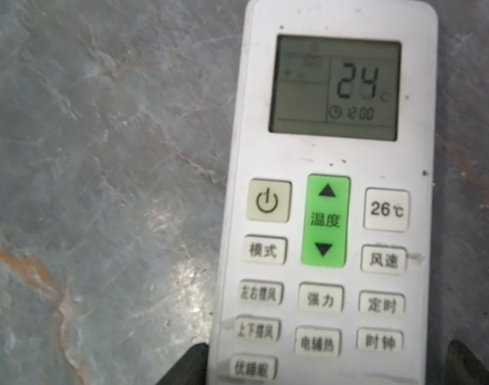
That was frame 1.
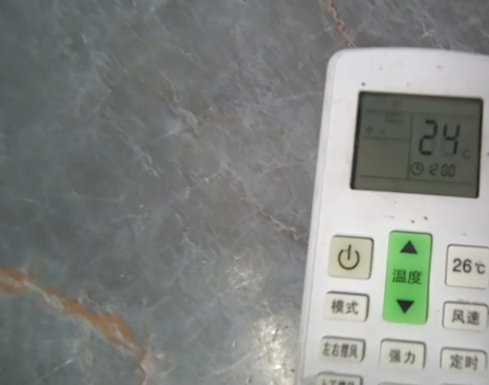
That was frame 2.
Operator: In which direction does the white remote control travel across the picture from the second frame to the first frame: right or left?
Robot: left
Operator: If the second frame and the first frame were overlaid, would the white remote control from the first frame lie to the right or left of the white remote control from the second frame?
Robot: left
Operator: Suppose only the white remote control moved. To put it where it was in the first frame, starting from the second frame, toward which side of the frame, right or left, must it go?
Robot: left
